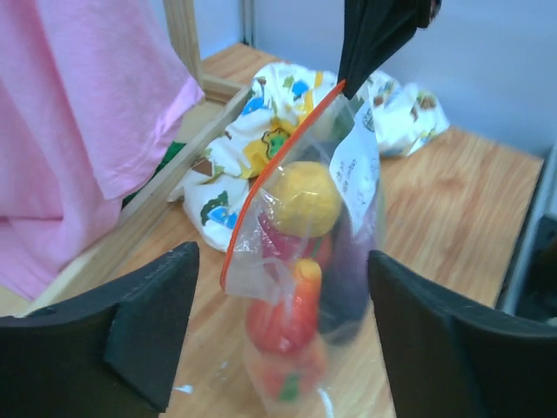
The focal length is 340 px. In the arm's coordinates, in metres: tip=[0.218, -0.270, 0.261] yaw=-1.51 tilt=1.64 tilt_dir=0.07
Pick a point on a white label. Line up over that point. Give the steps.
White label: pixel (354, 161)
Going straight down, the gripper lands at: (272, 405)
Error right in the image ≈ 0.056 m
Error up in the image ≈ 0.130 m
Image right, in the arm's axes = (cos(yaw), sin(yaw)) = (cos(-1.51), sin(-1.51)) = (0.061, -0.998)
Image up, in the arm's axes = (-sin(yaw), cos(yaw)) = (0.998, 0.061)
Move = error right * image right + error up * image up = 0.056 * (0.061, -0.998) + 0.130 * (0.998, 0.061) = (0.133, -0.048) m
Goal = tip + move = (0.218, -0.270) + (0.133, -0.048) = (0.351, -0.318) m
Length of the move = sqrt(0.133^2 + (-0.048)^2) = 0.141 m
Lined up before moving (within 0.02 m)? 0.141 >= 0.02, so no
